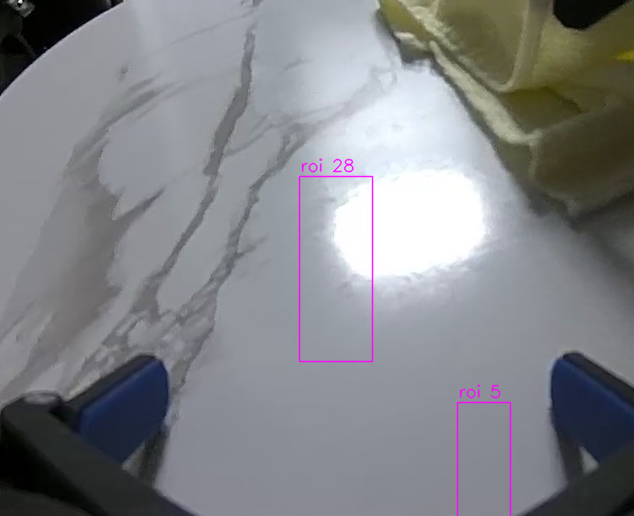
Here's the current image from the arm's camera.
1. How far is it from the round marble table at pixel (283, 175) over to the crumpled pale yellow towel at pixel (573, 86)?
5.2in
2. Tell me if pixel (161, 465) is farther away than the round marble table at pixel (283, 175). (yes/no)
no
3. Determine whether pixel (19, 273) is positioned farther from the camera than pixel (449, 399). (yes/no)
yes
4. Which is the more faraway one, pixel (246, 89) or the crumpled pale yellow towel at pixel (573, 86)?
pixel (246, 89)
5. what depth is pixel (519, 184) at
8.6in
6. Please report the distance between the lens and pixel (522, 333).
6.6in
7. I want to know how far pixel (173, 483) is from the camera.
5.7in
